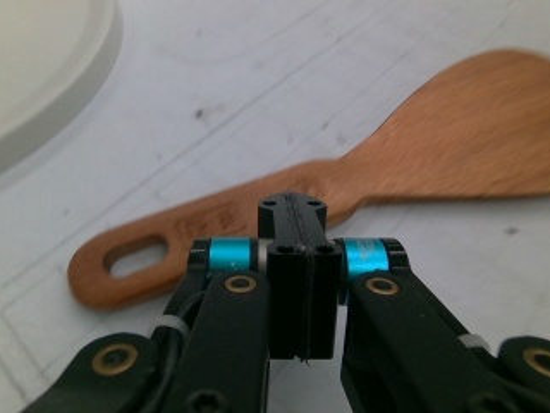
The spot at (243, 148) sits 14.7 cm from the camera.
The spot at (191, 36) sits 18.4 cm from the camera.
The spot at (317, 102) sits 16.5 cm from the camera.
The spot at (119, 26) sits 18.1 cm from the camera.
